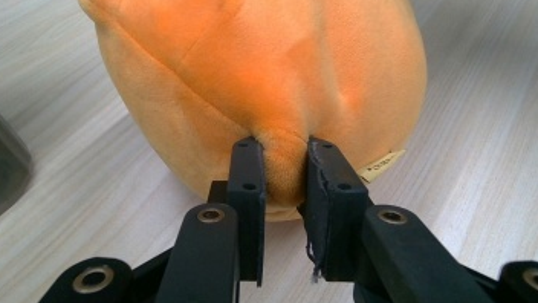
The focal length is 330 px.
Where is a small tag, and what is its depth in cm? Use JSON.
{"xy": [381, 164], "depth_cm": 13.0}
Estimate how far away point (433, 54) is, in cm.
24.4
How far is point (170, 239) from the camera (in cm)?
16.9
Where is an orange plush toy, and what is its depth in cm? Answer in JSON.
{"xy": [259, 63], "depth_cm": 9.2}
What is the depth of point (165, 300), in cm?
5.1
